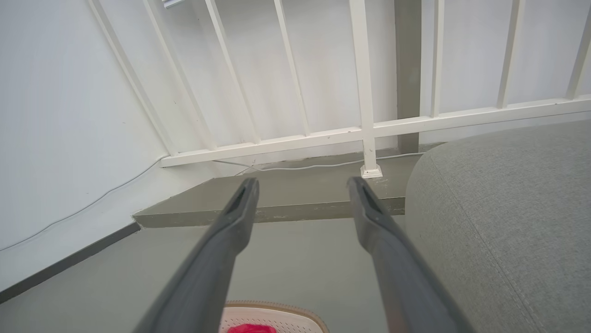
Input: What is the direct line distance between the surface at (443,114) and the surface at (49,277), in meters? Return JSON.
Output: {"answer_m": 1.548}
Input: What distance is the surface at (536,192) from the camera at, in meters? Return JSON.
Output: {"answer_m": 0.249}
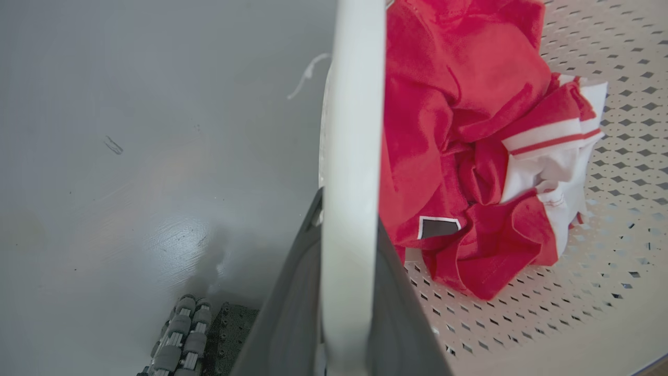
Input: What is the direct line distance between the surface at (54,95) and the surface at (291,206), in meters? Return JSON.
Output: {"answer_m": 0.304}
Input: What distance is the surface at (105,20) from the camera at, in meters? Return JSON.
Output: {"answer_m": 0.265}
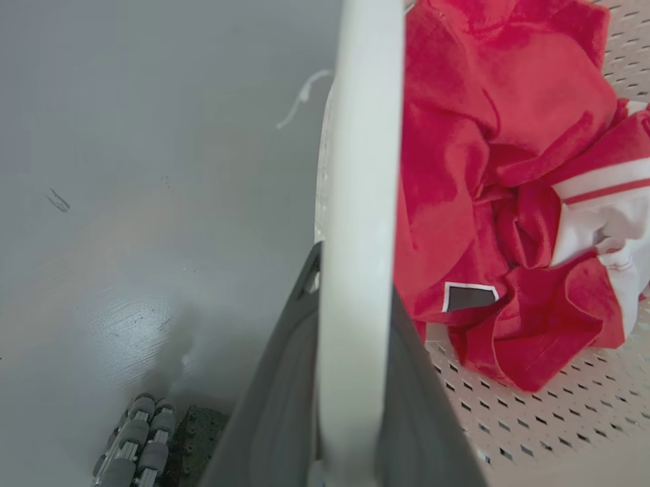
Input: What is the direct line distance between the surface at (434,239) and the surface at (179,147), in meters? Return JSON.
Output: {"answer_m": 0.280}
Input: What distance is the surface at (53,264) from the camera at, in meters? Return JSON.
Output: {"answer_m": 0.322}
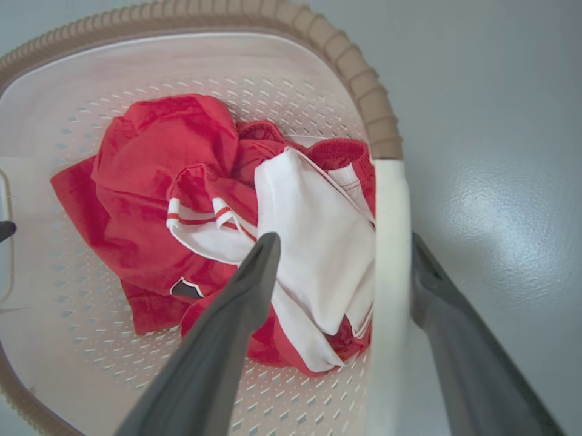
Input: What is the direct line distance between the surface at (111,39) and the surface at (555,293), in meters? Return JSON.
Output: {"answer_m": 0.296}
Input: What distance is the surface at (439,28) from the camera at, in meters? Return JSON.
Output: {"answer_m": 0.212}
